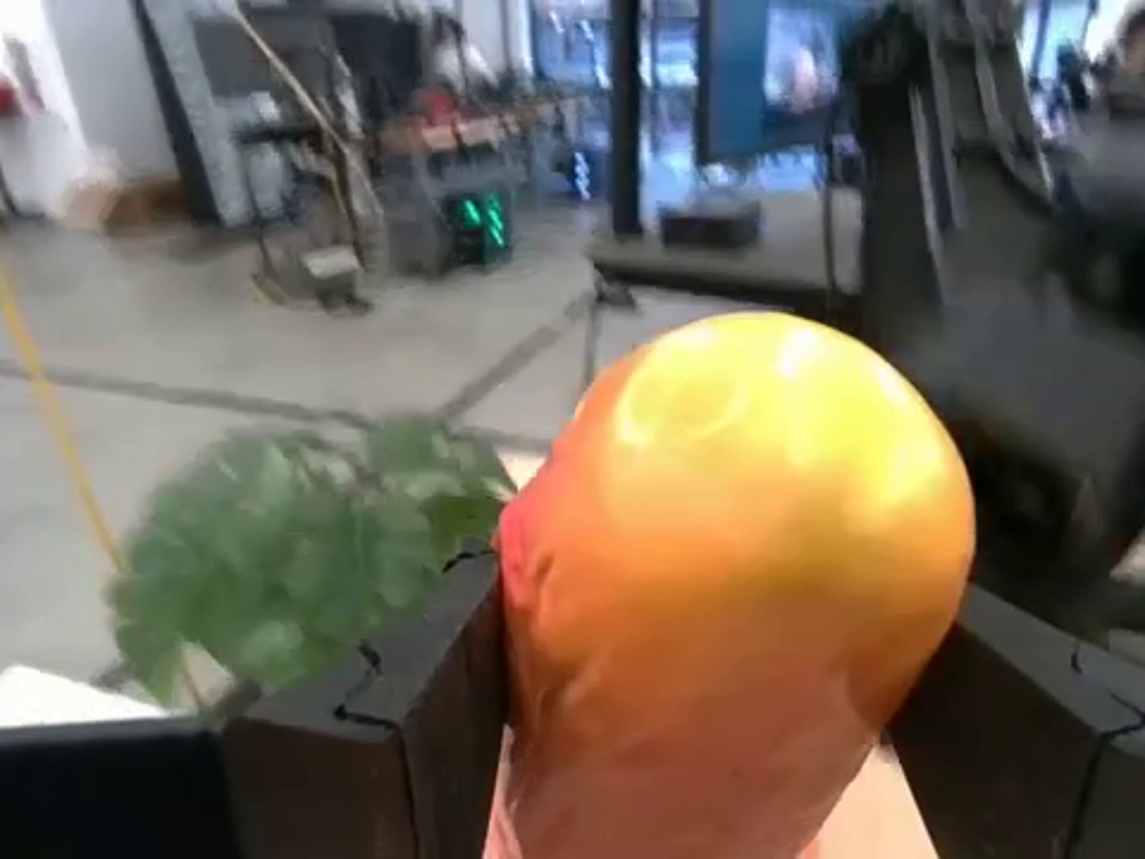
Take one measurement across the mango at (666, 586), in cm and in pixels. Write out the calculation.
Real size ≈ 5.0 cm
Endpoints: (501, 578), (959, 601)
Size in pixels = √((959 - 501)² + (601 - 578)²) = 459 px
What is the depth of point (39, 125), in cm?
544.3
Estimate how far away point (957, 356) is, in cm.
16.9
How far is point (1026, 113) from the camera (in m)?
0.325
